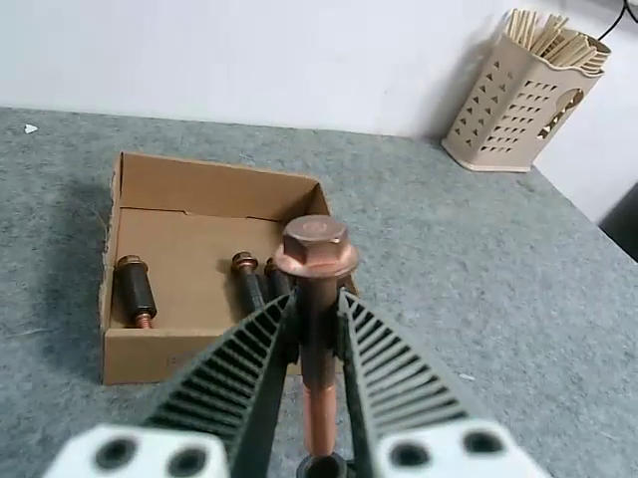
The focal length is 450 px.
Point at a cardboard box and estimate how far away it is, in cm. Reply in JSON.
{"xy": [182, 214], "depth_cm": 36.2}
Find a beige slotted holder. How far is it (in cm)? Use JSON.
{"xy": [521, 100], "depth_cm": 58.2}
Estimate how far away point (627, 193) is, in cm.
103.2
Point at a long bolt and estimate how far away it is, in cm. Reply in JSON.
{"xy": [132, 269], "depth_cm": 28.9}
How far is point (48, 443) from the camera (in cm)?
22.1
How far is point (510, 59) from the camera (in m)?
0.575
